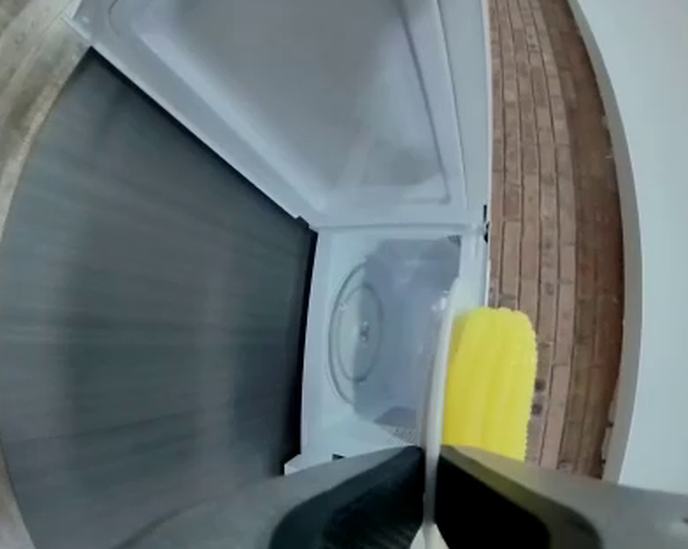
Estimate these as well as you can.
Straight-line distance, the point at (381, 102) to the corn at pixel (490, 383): 19.4cm.
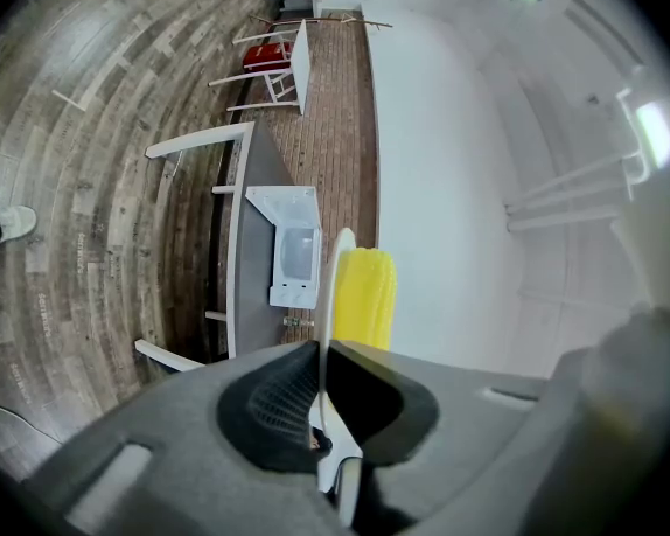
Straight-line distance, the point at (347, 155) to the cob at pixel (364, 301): 157.5cm.
